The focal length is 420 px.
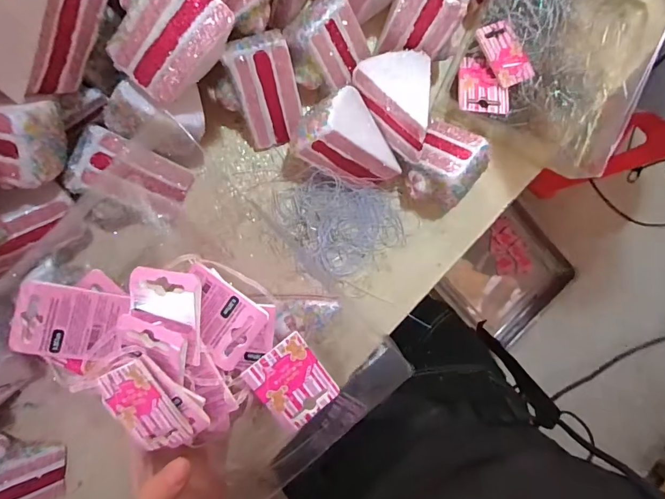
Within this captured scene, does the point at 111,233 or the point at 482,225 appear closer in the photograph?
the point at 111,233

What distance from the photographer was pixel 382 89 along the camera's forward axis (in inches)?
12.86

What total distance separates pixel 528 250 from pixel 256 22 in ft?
3.432

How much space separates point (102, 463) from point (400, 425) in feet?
0.929

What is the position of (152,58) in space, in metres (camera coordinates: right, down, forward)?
(-0.118, -0.125, 0.272)

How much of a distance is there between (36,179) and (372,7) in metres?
0.285

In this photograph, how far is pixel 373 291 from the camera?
403 mm

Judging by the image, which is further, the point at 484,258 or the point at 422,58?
the point at 484,258

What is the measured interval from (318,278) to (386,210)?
91 millimetres

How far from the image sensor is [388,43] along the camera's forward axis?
350mm

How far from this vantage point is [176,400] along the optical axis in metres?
0.257

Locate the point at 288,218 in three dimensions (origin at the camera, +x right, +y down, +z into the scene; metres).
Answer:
(-0.041, -0.028, 0.386)

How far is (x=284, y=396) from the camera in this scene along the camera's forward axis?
28.0 cm

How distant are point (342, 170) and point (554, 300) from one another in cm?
102.6

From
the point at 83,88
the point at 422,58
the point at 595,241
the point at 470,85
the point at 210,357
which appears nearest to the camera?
the point at 210,357

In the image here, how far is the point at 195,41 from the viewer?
260 mm

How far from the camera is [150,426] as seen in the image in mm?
267

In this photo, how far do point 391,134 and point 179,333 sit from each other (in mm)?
225

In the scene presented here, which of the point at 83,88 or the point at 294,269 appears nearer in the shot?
the point at 83,88

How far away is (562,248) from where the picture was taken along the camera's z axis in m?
1.136

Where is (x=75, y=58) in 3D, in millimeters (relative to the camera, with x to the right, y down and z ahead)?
(-172, -127, 277)

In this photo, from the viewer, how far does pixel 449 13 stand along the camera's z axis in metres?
0.316

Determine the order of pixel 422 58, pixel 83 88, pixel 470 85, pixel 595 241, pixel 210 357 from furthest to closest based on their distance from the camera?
pixel 595 241 > pixel 470 85 > pixel 422 58 > pixel 83 88 > pixel 210 357
